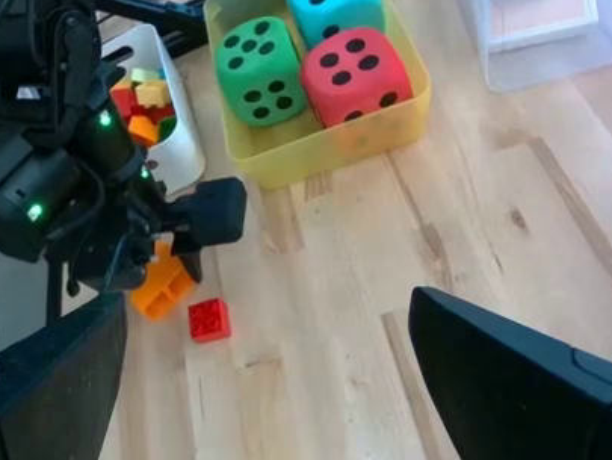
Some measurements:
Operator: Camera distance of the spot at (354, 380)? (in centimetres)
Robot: 39.7 centimetres
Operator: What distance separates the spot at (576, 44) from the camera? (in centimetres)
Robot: 48.2 centimetres
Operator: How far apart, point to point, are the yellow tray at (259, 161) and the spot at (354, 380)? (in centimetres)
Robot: 20.8 centimetres
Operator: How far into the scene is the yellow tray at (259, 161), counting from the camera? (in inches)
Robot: 18.0 inches
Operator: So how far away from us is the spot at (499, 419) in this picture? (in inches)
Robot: 3.3 inches
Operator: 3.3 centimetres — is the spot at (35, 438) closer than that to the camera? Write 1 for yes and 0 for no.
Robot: 0
